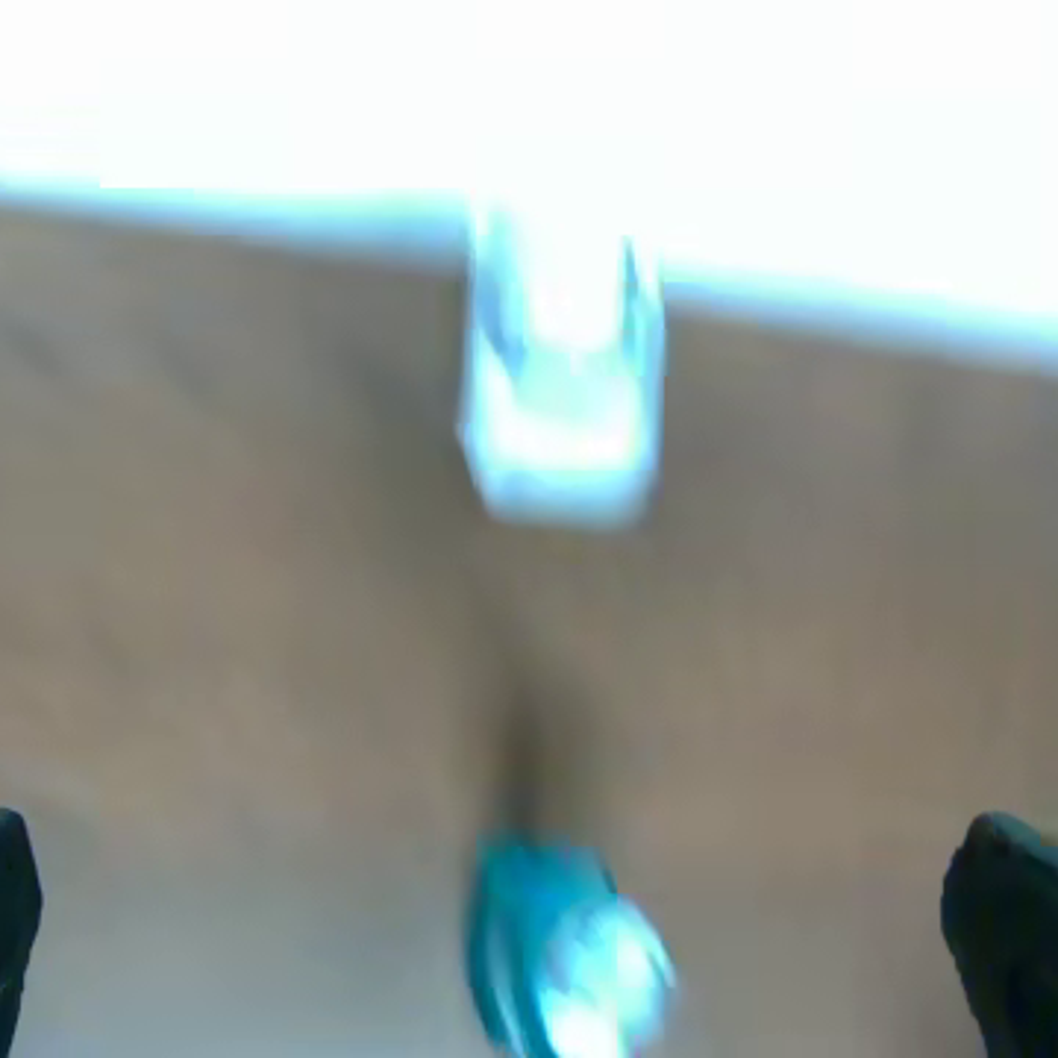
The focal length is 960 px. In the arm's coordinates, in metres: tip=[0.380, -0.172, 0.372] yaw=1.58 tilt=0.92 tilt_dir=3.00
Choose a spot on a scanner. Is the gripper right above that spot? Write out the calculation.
Scanner: at (556, 365)
Spot straight below the gripper: (314, 959)
Error right in the image ≈ 0.096 m
Error up in the image ≈ 0.275 m
Image right, in the arm's axes = (cos(yaw), sin(yaw)) = (cos(1.58), sin(1.58)) = (-0.009, 1.000)
Image up, in the arm's axes = (-sin(yaw), cos(yaw)) = (-1.000, -0.009)
Move = error right × image right + error up × image up = 0.096 × (-0.009, 1.000) + 0.275 × (-1.000, -0.009) = (-0.276, 0.094) m
New position = tip + move = (0.380, -0.172) + (-0.276, 0.094) = (0.104, -0.078) m
Distance to move = √((-0.276)² + 0.094²) = 0.292 m
Lined up (within 0.02 m)? 0.292 ≥ 0.02, so no
